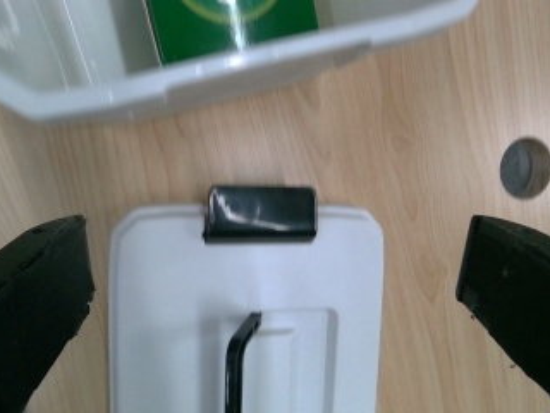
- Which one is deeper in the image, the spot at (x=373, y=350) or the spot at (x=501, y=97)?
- Farther: the spot at (x=501, y=97)
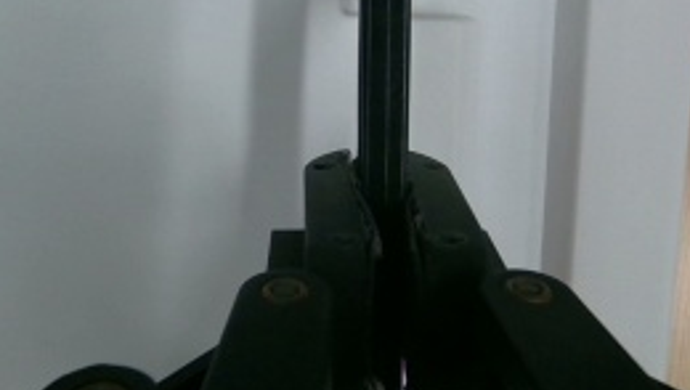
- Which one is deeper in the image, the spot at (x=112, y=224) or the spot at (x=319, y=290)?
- Farther: the spot at (x=112, y=224)
